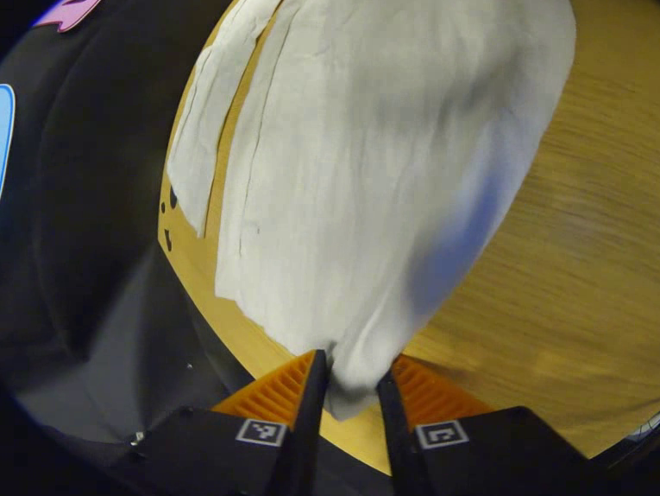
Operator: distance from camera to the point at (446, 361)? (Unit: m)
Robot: Roughly 0.119 m.
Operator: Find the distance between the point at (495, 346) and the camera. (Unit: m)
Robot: The depth is 0.101 m.
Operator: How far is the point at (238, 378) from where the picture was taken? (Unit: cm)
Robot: The camera is 56.5 cm from the point at (238, 378).
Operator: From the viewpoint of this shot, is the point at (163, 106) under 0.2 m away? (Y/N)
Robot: N.
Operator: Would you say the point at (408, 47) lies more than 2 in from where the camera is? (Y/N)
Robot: Y.
